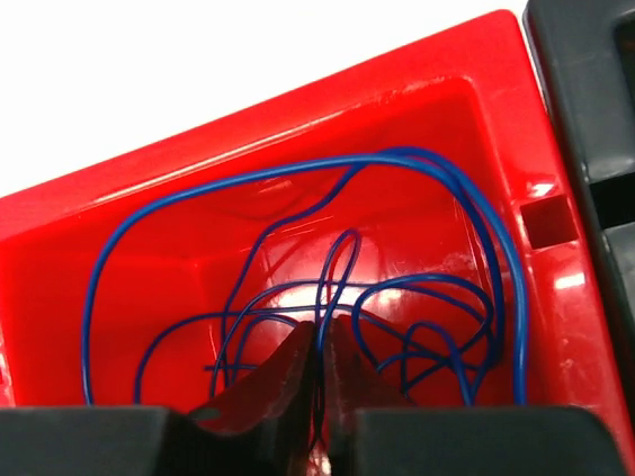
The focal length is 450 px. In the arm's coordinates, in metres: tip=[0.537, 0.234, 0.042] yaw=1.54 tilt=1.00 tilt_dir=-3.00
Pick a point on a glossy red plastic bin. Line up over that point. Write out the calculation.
Glossy red plastic bin: at (454, 95)
Going straight down, the gripper lands at: (319, 330)
Offset right in the image ≈ 0.045 m
Offset up in the image ≈ 0.040 m
Image right, in the arm's axes = (cos(yaw), sin(yaw)) = (cos(1.54), sin(1.54)) = (0.031, 1.000)
Image up, in the arm's axes = (-sin(yaw), cos(yaw)) = (-1.000, 0.031)
Move = offset right × image right + offset up × image up = 0.045 × (0.031, 1.000) + 0.040 × (-1.000, 0.031) = (-0.039, 0.046) m
Goal = tip + move = (0.537, 0.234) + (-0.039, 0.046) = (0.498, 0.280) m
Length of the move = √((-0.039)² + 0.046²) = 0.060 m
Lined up before the move (within 0.02 m)? 0.060 ≥ 0.02, so no
